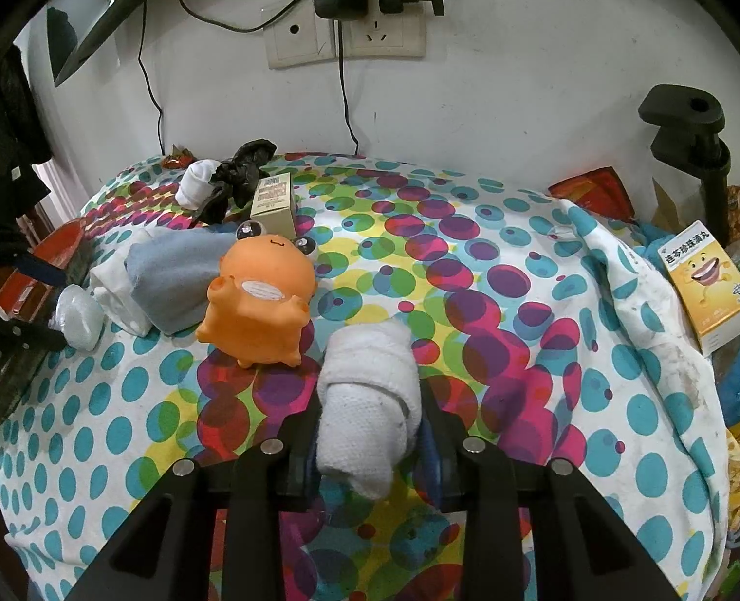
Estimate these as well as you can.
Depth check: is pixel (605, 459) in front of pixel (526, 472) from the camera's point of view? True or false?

false

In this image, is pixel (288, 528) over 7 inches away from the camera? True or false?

false

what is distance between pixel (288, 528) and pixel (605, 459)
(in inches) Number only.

5.6

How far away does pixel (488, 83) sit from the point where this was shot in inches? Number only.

7.7

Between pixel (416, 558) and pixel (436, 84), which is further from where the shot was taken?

pixel (436, 84)

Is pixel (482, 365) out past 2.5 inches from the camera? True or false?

true

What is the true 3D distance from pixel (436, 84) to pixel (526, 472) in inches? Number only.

11.2

